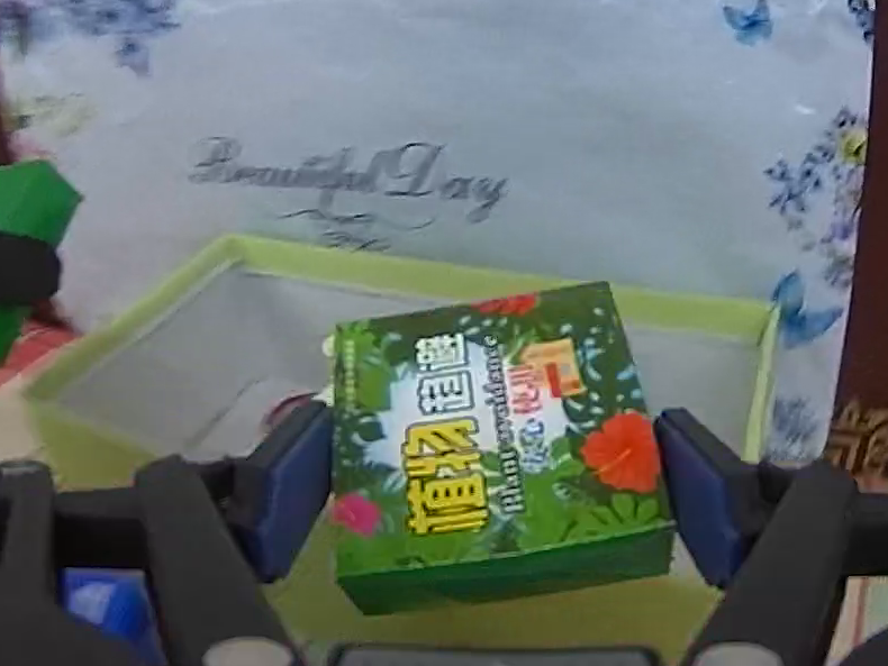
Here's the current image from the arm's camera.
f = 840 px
Is the floral green box at column 491, row 430 more than 3 cm in width? Yes
Camera distance of the floral green box at column 491, row 430? About 13.7 cm
